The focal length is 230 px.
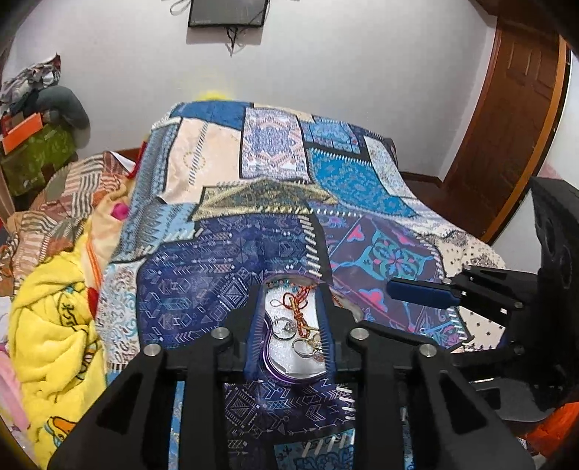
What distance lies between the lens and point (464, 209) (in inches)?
61.35

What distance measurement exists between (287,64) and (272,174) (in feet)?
3.219

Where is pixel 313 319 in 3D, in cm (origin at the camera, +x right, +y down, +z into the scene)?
(2.1, 7.4, 19.0)

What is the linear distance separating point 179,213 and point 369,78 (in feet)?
4.789

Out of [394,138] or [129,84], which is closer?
[129,84]

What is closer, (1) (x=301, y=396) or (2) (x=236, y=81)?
(1) (x=301, y=396)

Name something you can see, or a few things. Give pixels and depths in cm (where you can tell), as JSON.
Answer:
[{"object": "yellow blanket", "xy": [56, 327]}, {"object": "wooden door", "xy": [513, 124]}, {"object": "screen", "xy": [226, 8]}, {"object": "tin", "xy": [290, 368], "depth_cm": 15.4}, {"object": "bracelet", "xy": [297, 309]}]

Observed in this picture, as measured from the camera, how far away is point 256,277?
0.219 meters

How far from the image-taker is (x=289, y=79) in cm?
109.6

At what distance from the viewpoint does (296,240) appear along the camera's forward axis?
256 millimetres

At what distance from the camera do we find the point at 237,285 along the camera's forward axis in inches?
8.15

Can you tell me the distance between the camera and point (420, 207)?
0.545 m

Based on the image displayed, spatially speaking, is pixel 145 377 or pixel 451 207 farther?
pixel 451 207

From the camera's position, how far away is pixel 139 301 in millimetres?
186

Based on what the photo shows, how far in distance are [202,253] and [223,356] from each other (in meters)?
0.170

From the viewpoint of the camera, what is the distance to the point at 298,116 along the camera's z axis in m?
0.664

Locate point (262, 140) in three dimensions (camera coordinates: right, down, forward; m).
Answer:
(-0.073, -0.249, 0.566)

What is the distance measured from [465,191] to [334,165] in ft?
5.692
